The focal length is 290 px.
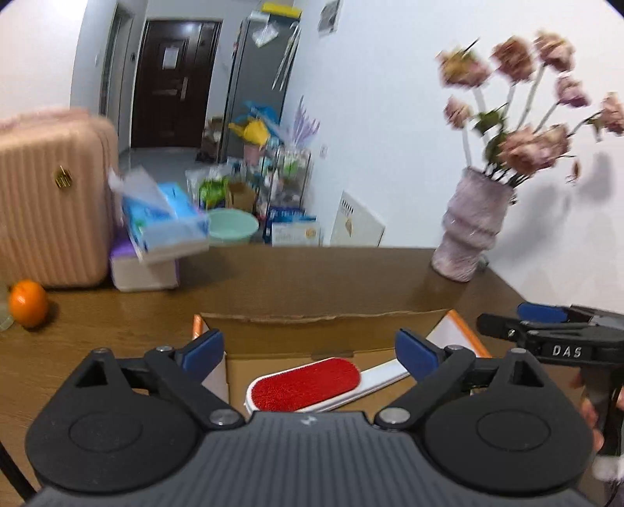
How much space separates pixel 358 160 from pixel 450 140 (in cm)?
59.9

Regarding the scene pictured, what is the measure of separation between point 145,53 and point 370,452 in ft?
15.710

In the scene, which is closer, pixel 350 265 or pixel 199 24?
pixel 350 265

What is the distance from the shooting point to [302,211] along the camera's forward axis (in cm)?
199.7

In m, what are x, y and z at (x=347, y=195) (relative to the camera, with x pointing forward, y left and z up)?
(1.469, -0.188, 0.334)

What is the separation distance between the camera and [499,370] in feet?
0.242

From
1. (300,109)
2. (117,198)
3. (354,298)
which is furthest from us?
(300,109)

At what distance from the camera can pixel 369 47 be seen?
1.216 metres

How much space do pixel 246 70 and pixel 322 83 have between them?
1.015 metres

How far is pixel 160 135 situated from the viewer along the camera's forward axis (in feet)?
12.059

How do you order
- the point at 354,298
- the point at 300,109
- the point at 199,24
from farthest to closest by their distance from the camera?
the point at 199,24, the point at 300,109, the point at 354,298

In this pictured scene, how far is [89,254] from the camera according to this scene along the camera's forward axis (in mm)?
304

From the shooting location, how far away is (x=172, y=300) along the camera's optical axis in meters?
0.372

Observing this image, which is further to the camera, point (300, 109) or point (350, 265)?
point (300, 109)

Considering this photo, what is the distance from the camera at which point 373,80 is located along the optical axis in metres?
1.228

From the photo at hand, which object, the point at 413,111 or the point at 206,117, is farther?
the point at 206,117

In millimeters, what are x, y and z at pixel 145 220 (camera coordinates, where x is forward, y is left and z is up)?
(308, 199, 48)

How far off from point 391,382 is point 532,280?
54.1 centimetres

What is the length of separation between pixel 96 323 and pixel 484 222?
2.217 feet

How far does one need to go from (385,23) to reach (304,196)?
1.289m

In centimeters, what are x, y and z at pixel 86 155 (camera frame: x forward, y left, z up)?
(24.7, 26.2, 12.2)

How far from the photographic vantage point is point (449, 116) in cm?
47.7

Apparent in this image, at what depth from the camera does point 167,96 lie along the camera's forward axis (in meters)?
3.397
